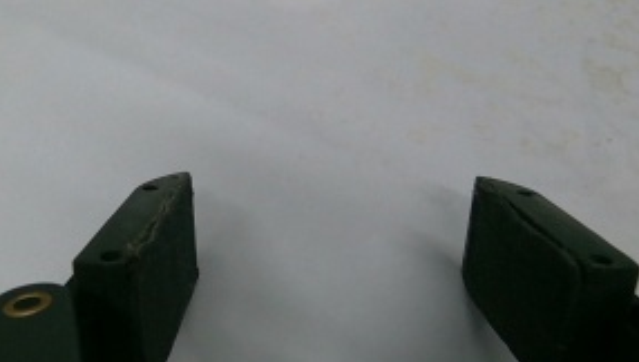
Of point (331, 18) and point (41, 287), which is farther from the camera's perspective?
point (331, 18)

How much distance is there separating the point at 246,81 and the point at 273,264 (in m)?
0.054

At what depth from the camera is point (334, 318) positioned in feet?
0.336

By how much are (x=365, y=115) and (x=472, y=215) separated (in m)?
0.049

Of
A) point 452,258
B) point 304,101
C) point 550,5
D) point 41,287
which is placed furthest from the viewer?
point 550,5

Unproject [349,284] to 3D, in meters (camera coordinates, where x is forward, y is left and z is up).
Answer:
(0.107, -0.006, -0.023)

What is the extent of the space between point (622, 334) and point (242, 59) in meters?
0.110

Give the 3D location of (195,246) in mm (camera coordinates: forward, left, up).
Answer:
(103, 27, -14)

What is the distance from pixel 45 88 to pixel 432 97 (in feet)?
0.346

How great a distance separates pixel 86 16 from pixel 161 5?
0.075ft

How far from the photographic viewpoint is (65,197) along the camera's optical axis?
11.2cm

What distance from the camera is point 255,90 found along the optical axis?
13.3 cm

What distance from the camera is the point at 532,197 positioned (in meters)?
0.084

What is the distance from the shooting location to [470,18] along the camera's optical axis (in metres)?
0.153

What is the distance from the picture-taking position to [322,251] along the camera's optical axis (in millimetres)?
110

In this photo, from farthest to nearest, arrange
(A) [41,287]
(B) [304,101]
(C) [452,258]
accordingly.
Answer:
(B) [304,101]
(C) [452,258]
(A) [41,287]

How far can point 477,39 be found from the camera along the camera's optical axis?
5.87 inches

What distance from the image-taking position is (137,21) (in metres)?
0.143

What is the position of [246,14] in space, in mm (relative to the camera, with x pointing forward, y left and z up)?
(148, 22, 51)

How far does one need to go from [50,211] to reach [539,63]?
138 millimetres

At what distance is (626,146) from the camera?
132 millimetres

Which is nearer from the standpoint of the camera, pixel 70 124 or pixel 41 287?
pixel 41 287
